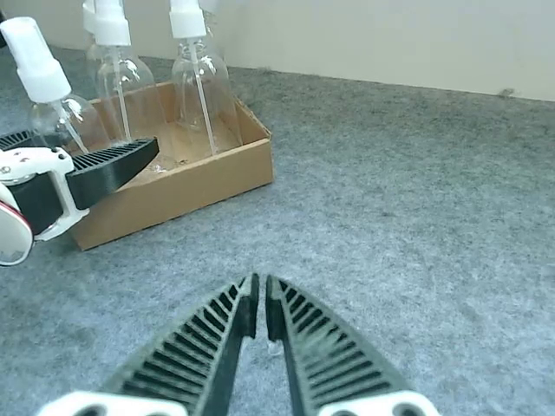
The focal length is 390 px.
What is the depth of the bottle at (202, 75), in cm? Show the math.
Actual size ≈ 4.1 cm
Edges: (172, 81), (227, 71)
Apparent size = √((227 − 172)² + (81 − 71)²) = 56 px
Distance from the camera = focal length × actual size / apparent size = 390 × 4.1 / 56 = 28.6 cm
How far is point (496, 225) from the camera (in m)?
0.266
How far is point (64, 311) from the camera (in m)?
0.240
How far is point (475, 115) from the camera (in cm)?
36.9
